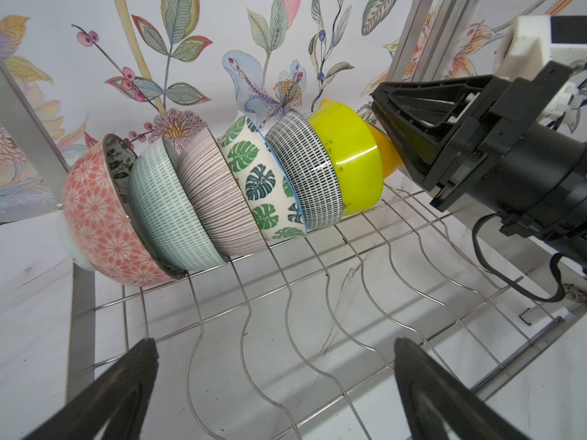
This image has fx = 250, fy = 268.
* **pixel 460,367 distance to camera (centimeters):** 23.3
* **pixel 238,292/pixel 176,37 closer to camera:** pixel 238,292
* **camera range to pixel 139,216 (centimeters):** 15.8
